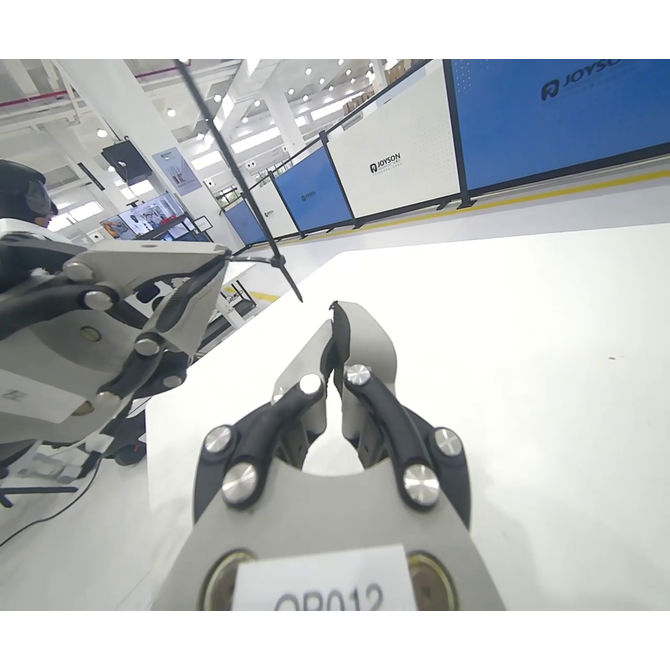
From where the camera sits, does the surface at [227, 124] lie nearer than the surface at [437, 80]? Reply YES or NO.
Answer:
NO
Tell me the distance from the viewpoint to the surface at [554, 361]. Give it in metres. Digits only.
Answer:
0.21
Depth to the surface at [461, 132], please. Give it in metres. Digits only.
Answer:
1.55
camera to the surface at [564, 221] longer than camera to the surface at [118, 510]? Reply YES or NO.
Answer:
YES
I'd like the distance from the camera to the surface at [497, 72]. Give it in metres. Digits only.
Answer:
1.28
